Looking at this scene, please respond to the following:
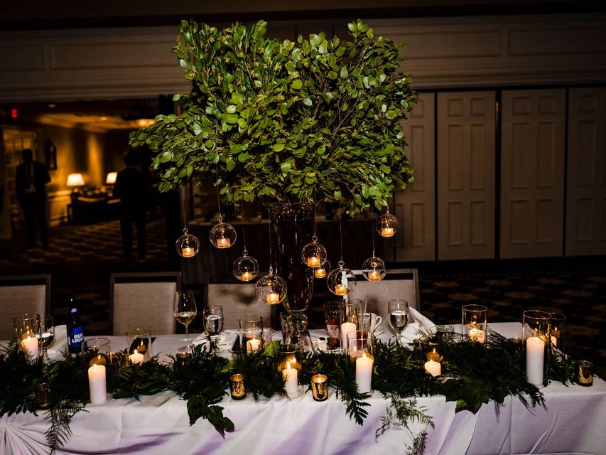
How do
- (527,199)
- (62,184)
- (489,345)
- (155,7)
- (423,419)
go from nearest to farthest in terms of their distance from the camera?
1. (423,419)
2. (489,345)
3. (155,7)
4. (527,199)
5. (62,184)

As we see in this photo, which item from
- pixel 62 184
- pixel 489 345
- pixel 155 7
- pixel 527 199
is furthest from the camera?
pixel 62 184

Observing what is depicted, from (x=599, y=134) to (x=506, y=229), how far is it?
165cm

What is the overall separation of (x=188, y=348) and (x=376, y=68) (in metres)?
1.30

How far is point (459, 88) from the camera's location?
6.66 meters

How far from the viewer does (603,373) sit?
330 cm

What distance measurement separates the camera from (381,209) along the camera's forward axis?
1886 millimetres

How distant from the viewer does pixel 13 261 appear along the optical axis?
799 centimetres

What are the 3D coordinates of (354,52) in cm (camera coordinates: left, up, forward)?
(-17, 58, 178)

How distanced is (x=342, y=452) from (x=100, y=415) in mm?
750

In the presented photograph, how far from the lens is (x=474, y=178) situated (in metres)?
6.88

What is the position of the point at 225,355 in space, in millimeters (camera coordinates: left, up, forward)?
(308, -506, 2112)

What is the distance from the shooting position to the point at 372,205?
79.0 inches

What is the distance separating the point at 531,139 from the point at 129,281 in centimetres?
568

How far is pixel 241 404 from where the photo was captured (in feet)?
5.33

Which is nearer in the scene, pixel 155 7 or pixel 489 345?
pixel 489 345

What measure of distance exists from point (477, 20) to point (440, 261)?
299 centimetres

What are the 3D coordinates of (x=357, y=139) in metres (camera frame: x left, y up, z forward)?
(-0.18, 0.30, 1.81)

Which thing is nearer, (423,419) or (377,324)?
(423,419)

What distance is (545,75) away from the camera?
6586 millimetres

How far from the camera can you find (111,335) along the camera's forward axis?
257 centimetres

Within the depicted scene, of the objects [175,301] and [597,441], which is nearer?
[597,441]

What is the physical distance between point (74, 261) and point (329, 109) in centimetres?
696
